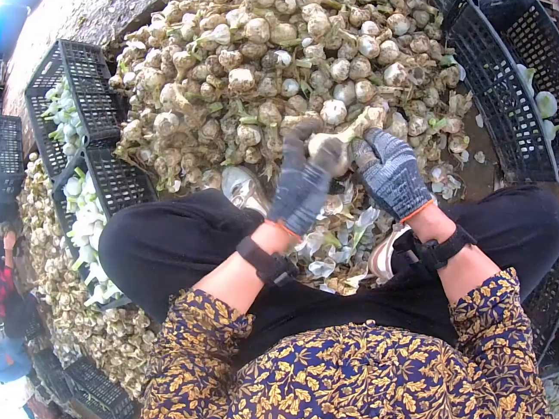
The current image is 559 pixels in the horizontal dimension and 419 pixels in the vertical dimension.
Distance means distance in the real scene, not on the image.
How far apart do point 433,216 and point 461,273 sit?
0.077 meters

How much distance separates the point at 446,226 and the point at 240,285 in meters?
0.245

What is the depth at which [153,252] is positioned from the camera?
0.932 feet

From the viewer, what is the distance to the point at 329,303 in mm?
392

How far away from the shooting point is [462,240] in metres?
0.244

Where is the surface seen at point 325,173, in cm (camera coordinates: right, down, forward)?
(4.9, -3.8, 28.1)

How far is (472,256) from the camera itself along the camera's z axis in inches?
9.39

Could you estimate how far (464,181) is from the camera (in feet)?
1.910

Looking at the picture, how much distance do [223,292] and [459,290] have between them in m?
0.276

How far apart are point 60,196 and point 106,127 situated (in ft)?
0.915

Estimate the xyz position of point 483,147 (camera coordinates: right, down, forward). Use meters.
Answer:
(0.561, -0.168, 0.552)

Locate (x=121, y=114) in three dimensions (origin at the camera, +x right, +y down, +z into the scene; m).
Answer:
(-0.557, -0.332, 0.765)

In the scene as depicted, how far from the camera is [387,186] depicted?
268 millimetres

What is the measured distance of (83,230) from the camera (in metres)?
0.614

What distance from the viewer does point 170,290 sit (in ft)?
0.976

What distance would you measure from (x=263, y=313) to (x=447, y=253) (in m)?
0.267

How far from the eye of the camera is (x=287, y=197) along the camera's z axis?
29.8 centimetres

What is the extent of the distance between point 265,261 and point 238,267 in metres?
0.031
